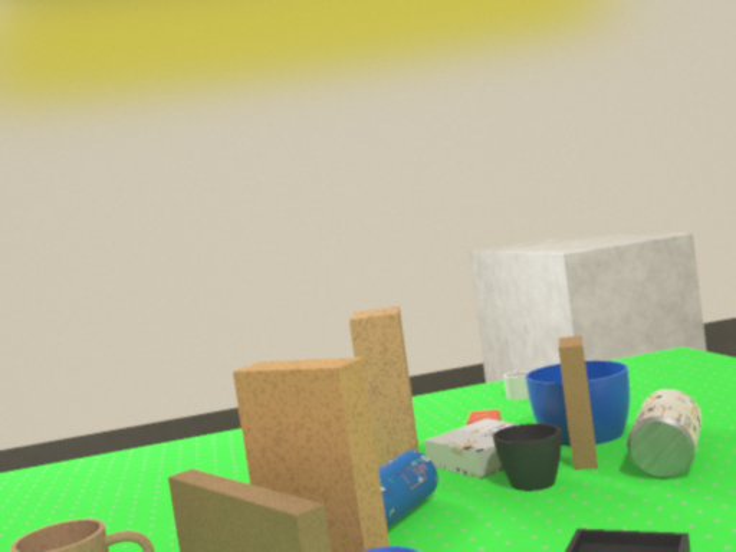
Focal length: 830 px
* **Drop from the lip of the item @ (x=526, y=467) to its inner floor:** 4.8 cm
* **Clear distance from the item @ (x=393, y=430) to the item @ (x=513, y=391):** 23.0 cm
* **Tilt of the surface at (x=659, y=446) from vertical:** 0 deg
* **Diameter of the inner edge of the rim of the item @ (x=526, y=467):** 6.5 cm
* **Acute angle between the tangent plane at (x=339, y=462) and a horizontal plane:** 90 deg
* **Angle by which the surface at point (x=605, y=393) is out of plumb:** 2 deg
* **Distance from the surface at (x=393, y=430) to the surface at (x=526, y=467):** 21.1 cm
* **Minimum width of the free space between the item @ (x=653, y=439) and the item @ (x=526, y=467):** 6.6 cm
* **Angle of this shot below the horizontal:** 4 deg
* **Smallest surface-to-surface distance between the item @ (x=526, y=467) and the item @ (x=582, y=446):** 2.0 cm
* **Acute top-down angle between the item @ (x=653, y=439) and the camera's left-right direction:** 65 deg
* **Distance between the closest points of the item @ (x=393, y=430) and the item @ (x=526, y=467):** 13.8 cm
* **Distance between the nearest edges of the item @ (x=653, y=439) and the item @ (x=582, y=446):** 3.9 cm
